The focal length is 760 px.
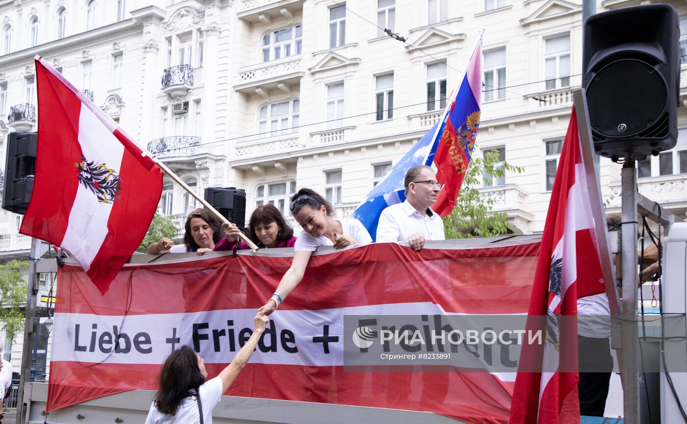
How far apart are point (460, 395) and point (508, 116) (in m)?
19.8

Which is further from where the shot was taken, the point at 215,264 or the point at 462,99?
the point at 462,99

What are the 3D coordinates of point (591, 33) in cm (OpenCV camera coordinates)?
(134, -97, 411)

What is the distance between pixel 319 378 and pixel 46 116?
3.28 m

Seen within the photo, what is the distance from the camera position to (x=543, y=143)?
905 inches

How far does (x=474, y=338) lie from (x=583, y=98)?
168 cm

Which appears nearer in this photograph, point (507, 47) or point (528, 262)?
point (528, 262)

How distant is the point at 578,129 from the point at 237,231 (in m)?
2.83

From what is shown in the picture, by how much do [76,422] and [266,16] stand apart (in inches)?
1040

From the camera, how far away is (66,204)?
21.1 ft

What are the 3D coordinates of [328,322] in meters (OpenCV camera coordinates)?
(-0.10, 0.75, 5.18)

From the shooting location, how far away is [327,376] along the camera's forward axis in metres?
5.12

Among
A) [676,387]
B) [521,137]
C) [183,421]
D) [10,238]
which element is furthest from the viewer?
[10,238]

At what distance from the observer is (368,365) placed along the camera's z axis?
194 inches

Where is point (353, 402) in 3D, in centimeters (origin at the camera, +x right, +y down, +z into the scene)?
(7, 123, 493)

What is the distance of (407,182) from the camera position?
562 centimetres

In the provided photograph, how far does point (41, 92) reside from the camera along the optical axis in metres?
6.38

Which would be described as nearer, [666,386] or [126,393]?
[666,386]

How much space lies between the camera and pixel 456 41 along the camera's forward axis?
2498cm

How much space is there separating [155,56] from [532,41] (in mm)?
17099

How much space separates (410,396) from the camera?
4711mm

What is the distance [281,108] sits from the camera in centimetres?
3003

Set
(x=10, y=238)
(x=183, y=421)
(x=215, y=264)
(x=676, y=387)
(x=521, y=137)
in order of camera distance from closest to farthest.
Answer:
(x=676, y=387) → (x=183, y=421) → (x=215, y=264) → (x=521, y=137) → (x=10, y=238)
